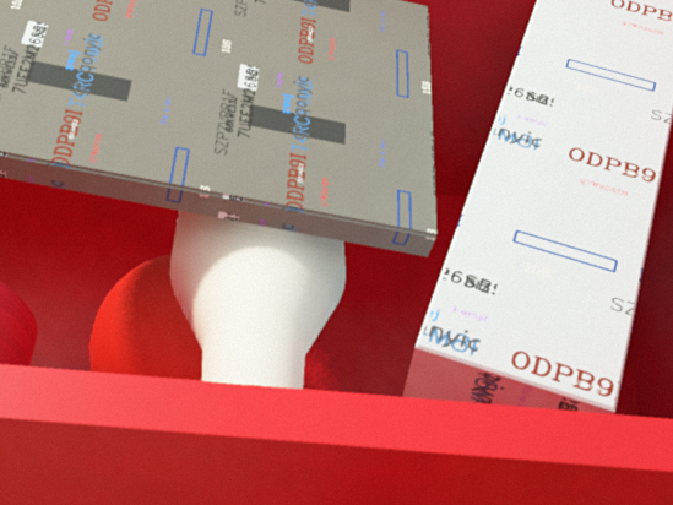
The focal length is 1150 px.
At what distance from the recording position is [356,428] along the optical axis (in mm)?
235

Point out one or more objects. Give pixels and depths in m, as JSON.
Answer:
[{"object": "book", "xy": [168, 83], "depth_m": 0.384}, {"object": "box", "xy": [560, 204], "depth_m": 0.357}]

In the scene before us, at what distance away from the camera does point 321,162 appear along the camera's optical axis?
37.7 cm

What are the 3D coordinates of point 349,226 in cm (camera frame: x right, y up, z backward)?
(0.4, 0.8, -36.5)

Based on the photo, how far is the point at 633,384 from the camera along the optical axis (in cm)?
52.1

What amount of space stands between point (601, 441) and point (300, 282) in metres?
0.142

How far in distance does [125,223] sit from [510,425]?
34.7cm

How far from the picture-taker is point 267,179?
1.201 feet

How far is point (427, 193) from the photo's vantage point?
0.380 metres

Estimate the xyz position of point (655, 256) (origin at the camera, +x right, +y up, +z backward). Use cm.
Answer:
(14.0, -0.2, -50.8)

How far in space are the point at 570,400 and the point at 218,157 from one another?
135mm

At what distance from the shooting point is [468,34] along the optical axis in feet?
1.678

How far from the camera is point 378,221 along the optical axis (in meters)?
0.366

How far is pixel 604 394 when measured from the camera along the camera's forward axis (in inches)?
12.24
